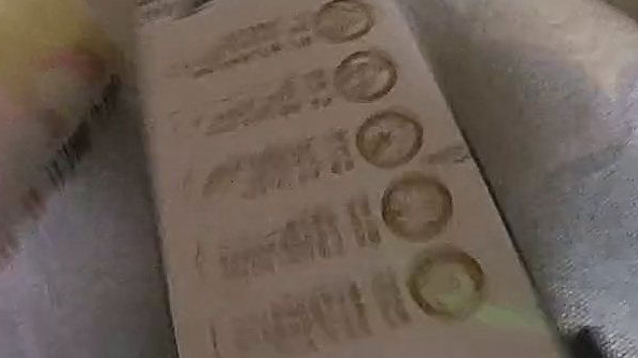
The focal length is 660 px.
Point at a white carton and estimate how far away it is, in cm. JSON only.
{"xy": [358, 258], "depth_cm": 10.2}
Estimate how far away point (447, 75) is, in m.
0.17
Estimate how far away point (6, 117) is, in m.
0.12
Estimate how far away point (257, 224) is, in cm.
10.7
